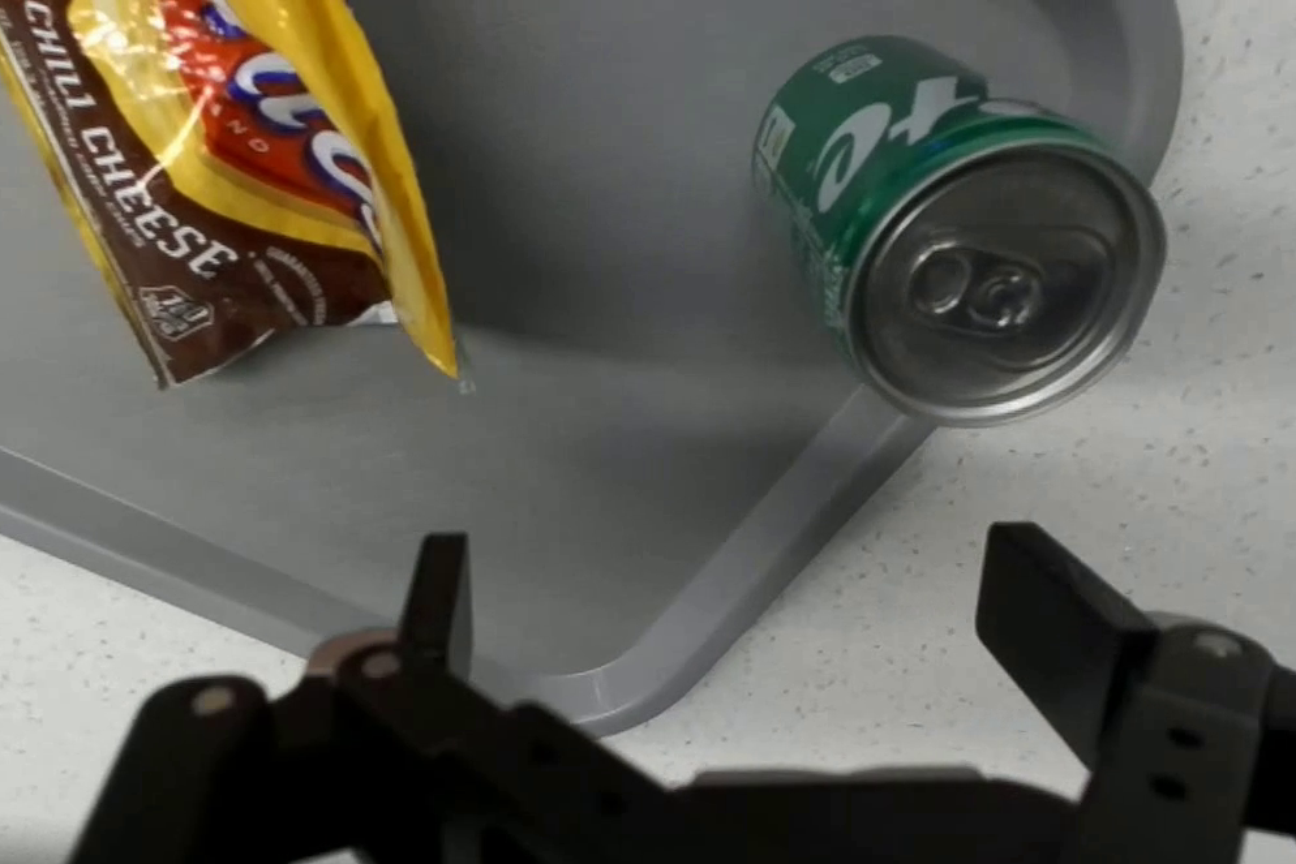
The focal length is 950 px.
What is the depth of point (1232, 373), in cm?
29.6
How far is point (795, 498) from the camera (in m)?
0.311
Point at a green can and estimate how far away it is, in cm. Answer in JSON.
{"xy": [975, 226], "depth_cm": 16.3}
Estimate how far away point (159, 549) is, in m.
0.320
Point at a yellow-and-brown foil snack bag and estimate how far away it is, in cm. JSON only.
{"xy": [210, 115], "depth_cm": 21.4}
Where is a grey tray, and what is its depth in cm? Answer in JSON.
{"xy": [662, 447], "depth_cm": 30.8}
